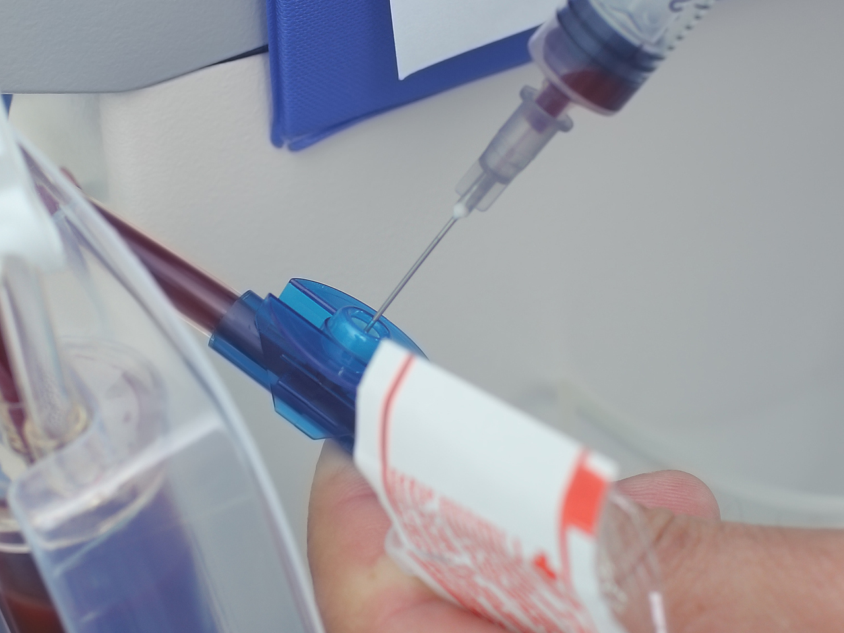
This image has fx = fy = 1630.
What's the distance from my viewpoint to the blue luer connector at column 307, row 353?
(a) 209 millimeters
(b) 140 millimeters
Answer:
a
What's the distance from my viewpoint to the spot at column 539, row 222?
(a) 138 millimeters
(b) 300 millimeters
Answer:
b
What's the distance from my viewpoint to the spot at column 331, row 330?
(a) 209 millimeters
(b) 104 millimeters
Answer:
a
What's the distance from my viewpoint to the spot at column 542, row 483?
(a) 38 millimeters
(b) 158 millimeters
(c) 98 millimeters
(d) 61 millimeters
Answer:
b
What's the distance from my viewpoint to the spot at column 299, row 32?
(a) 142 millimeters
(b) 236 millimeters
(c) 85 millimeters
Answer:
b
